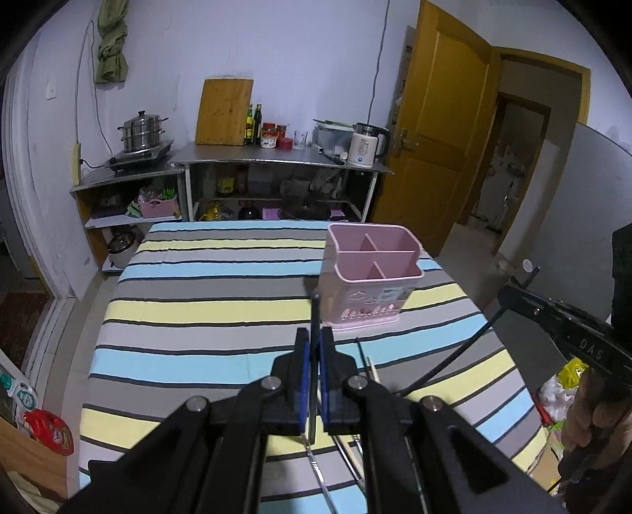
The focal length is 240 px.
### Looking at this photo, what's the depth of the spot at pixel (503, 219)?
291.9 centimetres

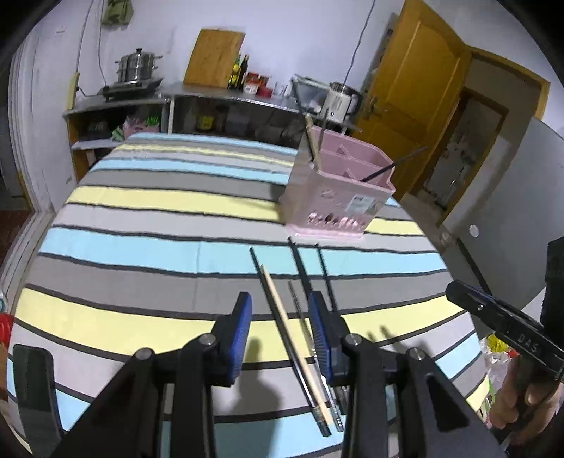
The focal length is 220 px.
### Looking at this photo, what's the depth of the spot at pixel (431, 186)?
279.9 centimetres

